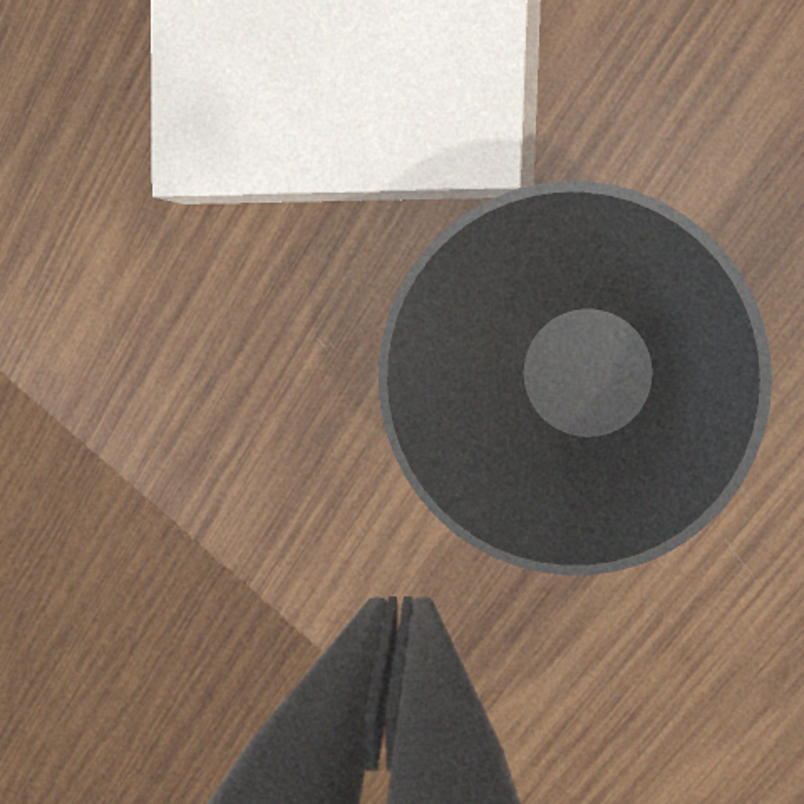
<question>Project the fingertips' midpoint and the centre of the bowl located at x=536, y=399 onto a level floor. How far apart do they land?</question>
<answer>roughly 33 mm</answer>
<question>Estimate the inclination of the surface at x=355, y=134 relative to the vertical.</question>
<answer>roughly 90 degrees</answer>
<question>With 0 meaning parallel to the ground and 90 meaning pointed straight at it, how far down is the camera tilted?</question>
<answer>roughly 68 degrees</answer>
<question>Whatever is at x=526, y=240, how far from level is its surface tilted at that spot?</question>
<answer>roughly 58 degrees</answer>
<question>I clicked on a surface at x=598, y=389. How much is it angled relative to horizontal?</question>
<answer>roughly 0 degrees</answer>
